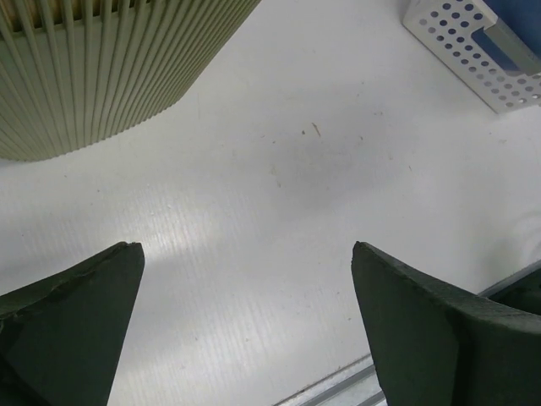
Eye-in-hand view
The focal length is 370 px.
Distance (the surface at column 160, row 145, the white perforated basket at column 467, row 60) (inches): 14.9
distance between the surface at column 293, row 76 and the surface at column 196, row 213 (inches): 6.7
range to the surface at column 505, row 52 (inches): 16.0
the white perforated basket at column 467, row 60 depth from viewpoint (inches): 17.7
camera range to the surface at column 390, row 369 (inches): 4.4
